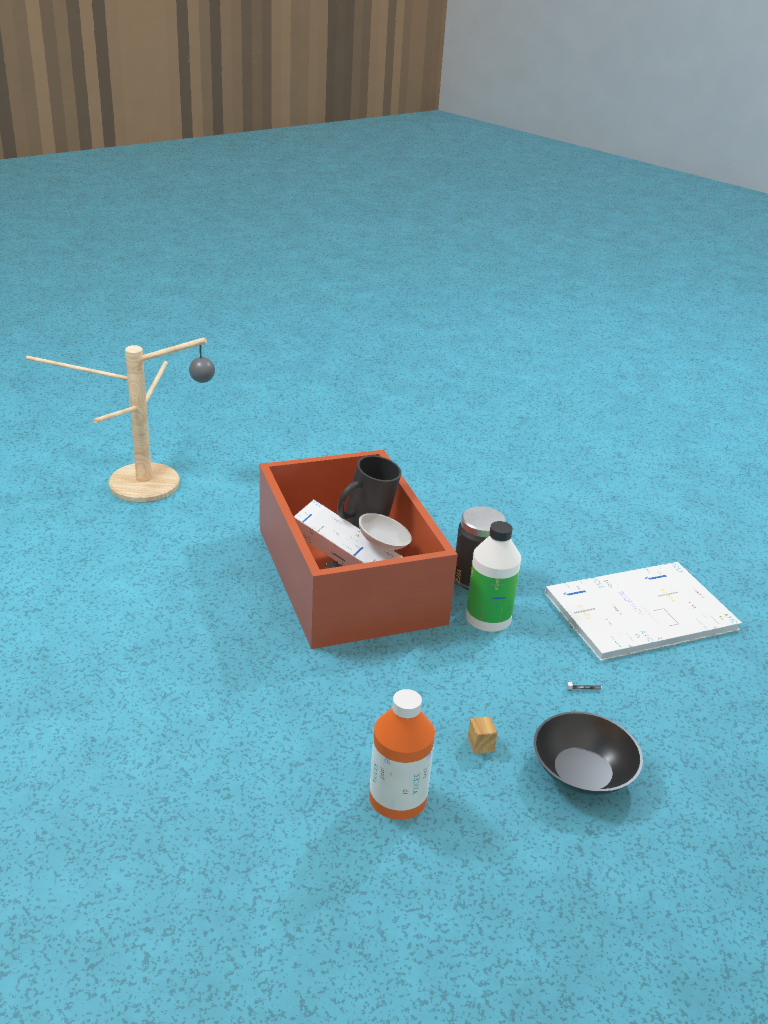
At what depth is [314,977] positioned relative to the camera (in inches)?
36.63

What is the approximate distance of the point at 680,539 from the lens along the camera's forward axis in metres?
1.617

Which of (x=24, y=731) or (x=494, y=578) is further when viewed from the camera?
(x=494, y=578)

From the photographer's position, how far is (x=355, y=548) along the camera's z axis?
1397 millimetres

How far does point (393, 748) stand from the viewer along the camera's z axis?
1.042m

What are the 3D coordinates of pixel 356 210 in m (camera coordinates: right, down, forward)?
(-0.087, -0.959, 3.162)

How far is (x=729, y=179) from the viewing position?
3777 mm

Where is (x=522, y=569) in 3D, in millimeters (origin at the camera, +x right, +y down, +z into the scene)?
(211, 88, 1518)

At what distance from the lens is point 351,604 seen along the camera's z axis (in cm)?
131.3

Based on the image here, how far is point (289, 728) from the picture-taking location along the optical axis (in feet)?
3.947

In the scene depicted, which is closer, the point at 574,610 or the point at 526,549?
the point at 574,610

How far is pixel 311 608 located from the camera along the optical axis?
4.260ft

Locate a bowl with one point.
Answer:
(587,752)

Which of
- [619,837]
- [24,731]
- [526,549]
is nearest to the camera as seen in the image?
[619,837]

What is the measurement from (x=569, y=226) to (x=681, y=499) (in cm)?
167.6

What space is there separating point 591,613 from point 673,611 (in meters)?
0.122

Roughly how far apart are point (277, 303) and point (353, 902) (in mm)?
1695

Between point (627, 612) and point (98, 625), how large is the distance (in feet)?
2.420
